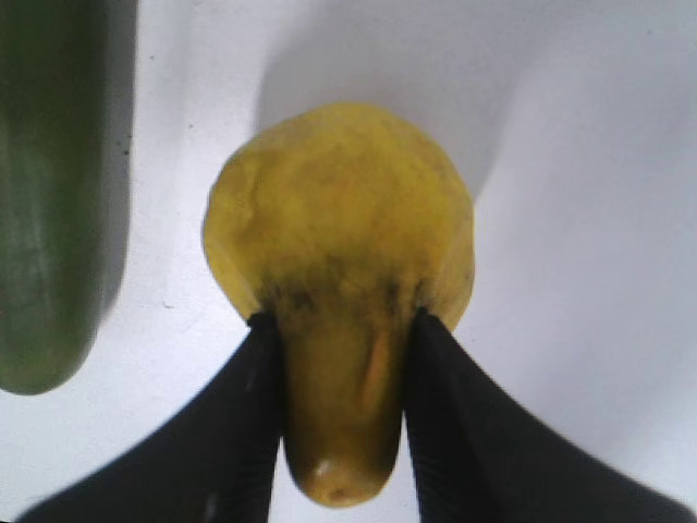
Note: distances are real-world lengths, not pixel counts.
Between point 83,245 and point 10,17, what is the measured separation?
0.201 feet

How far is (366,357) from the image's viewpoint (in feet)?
0.34

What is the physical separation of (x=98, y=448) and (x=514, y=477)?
206mm

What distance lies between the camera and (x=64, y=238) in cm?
14.3

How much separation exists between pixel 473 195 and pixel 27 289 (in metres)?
0.13

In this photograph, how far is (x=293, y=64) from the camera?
0.475 ft

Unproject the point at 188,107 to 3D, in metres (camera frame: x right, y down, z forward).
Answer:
(-0.046, -0.038, 0.151)

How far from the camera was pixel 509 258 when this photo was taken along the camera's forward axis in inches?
6.86

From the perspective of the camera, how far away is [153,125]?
0.504 ft

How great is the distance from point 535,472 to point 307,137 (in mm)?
82

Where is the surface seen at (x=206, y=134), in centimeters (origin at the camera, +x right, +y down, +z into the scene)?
(-4.2, -3.1, 15.5)

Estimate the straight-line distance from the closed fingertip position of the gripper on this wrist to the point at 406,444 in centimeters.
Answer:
11.2

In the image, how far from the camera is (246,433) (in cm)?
7.6

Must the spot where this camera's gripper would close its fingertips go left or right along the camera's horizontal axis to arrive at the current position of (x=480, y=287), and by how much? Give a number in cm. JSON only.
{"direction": "right", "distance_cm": 4.5}

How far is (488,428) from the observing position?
2.99 inches

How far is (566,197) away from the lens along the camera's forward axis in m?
0.16

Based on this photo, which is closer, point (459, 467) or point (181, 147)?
point (459, 467)

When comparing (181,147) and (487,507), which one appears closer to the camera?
(487,507)

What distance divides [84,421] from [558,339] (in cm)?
18.3

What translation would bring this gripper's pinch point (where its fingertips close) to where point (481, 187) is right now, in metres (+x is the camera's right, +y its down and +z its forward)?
(0.041, -0.042, 0.041)

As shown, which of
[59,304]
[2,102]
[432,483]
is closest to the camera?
[432,483]

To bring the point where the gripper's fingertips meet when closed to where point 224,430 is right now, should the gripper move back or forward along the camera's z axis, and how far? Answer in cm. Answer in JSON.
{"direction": "back", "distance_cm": 4.6}

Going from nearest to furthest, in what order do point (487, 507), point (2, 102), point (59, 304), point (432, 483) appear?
1. point (487, 507)
2. point (432, 483)
3. point (2, 102)
4. point (59, 304)

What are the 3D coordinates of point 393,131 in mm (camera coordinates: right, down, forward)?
(10, -27, 131)

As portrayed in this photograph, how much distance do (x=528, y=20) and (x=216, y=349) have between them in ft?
0.48

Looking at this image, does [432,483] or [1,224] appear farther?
[1,224]

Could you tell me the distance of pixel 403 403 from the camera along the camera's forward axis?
0.11m
